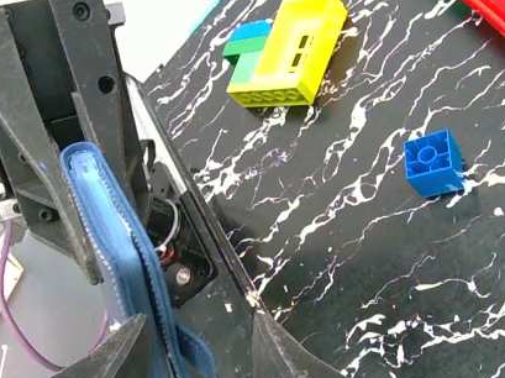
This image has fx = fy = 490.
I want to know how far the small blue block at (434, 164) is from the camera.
roughly 13.9in
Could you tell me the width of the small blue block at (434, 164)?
roughly 1.6in
